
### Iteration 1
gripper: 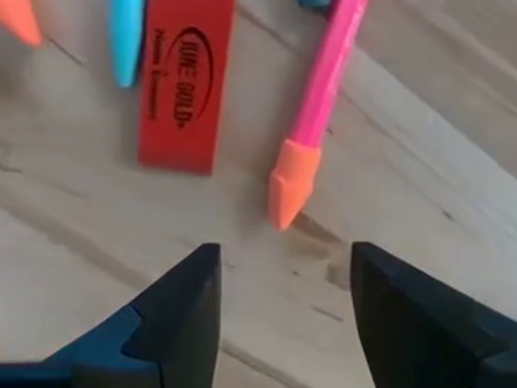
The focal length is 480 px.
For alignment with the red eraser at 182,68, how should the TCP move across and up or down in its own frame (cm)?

left 2.6, then up 3.9


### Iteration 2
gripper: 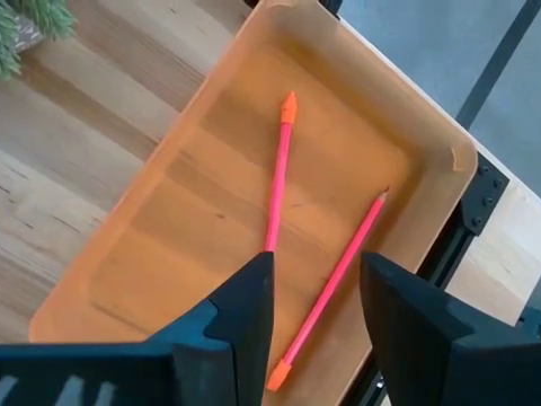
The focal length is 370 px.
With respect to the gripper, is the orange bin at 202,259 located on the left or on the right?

left


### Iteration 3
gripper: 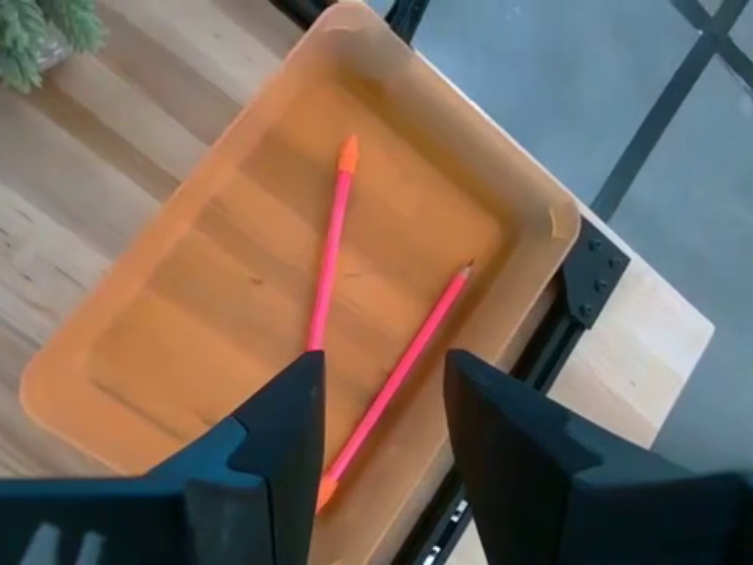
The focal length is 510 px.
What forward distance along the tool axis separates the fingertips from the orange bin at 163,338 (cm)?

17.1

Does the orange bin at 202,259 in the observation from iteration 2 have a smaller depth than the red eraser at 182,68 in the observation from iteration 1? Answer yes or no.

no

